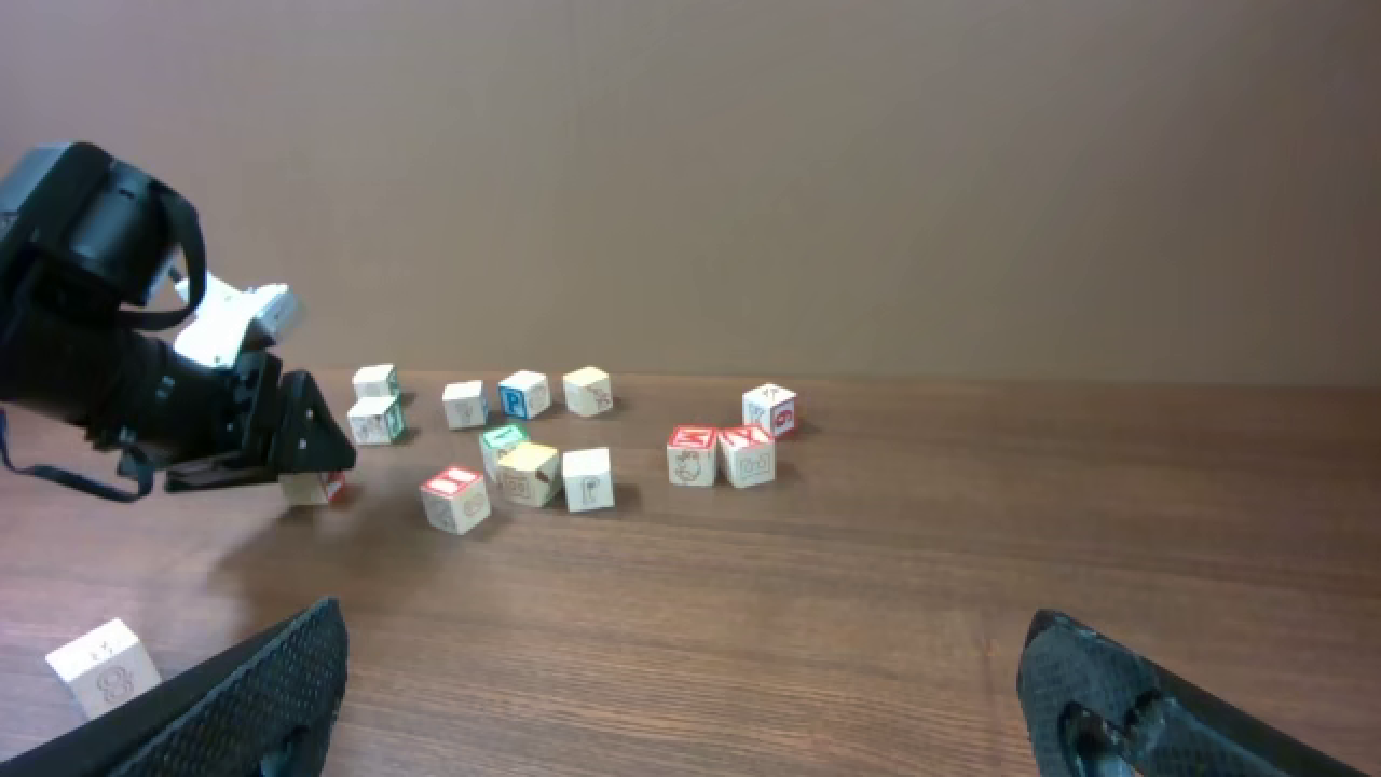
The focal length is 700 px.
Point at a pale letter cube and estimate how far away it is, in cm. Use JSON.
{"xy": [588, 380], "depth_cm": 58.2}
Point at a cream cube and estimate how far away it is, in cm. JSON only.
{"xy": [102, 665], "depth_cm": 32.2}
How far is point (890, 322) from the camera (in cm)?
59.9
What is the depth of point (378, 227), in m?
0.657
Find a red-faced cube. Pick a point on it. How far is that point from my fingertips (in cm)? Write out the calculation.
Where the fingertips would meet: at (682, 644), depth ~ 9.5 cm
Red-faced cube: at (454, 488), depth ~ 44.0 cm
Forward = object depth - fingertip depth = 44.0 - 9.5 = 34.5 cm
Right of the fingertips ~ -14.4 cm
Down from the fingertips ~ 2.9 cm
Total distance = sqrt(forward**2 + right**2 + down**2) = sqrt(34.5**2 + (-14.4)**2 + 2.9**2) = 37.5 cm
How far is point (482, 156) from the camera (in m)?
0.607
